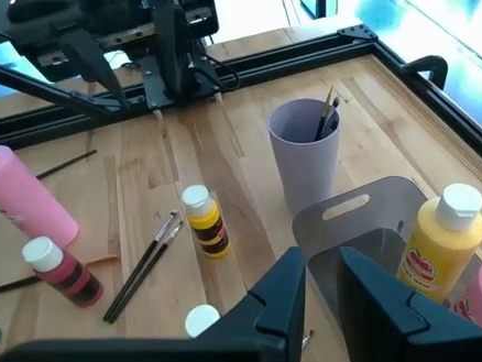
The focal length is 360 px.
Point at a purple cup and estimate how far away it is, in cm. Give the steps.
Location: (307, 157)
Edges: (274, 156), (336, 156)
Apparent size = 336 - 274 = 62 px
Physical size ≈ 6.5 cm
Distance from the camera = focal length * physical size / apparent size = 360 * 6.5 / 62 = 37.7 cm
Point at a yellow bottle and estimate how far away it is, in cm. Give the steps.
Location: (446, 238)
Edges: (417, 221), (471, 255)
Apparent size = sqrt((471 - 417)^2 + (255 - 221)^2) = 64 px
Physical size ≈ 4.5 cm
Distance from the camera = focal length * physical size / apparent size = 360 * 4.5 / 64 = 25.3 cm
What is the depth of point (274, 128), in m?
0.38
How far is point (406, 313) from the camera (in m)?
0.06
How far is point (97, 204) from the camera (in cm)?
48.1
